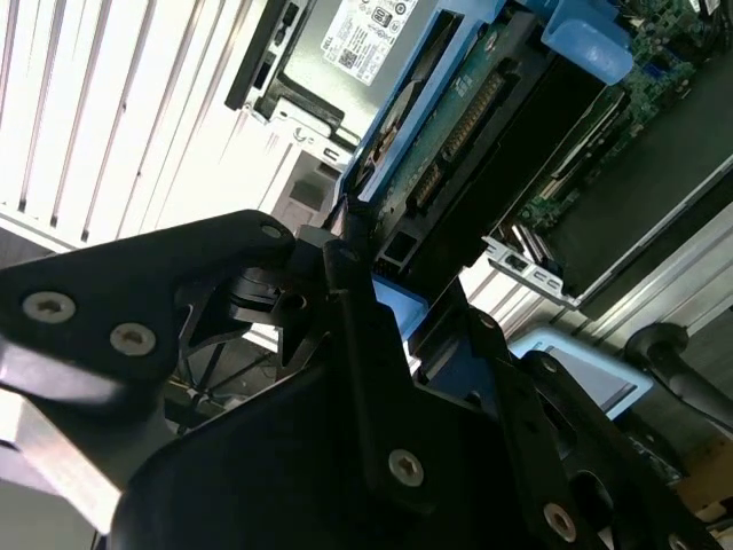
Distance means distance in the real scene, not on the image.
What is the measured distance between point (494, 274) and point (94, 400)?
56.8 centimetres

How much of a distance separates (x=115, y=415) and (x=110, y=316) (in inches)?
0.59

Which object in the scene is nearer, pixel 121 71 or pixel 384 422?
pixel 384 422

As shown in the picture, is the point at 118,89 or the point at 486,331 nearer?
the point at 486,331

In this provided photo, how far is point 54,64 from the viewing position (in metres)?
0.476

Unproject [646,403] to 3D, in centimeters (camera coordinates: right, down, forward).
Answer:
(118.0, 54.8, 188.1)

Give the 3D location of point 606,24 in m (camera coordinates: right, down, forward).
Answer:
(0.053, -0.054, 0.098)

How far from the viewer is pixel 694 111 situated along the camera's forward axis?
0.405 metres

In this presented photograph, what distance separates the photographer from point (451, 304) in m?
0.131

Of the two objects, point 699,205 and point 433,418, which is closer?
point 433,418

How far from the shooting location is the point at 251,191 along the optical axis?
21.48 inches

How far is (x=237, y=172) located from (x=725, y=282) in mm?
632

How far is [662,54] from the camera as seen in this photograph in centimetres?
42.4

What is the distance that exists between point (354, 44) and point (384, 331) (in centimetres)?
27.7

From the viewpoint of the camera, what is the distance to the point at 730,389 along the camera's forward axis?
6.009 feet

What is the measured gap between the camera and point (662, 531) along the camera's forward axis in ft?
0.260

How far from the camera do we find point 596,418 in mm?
105
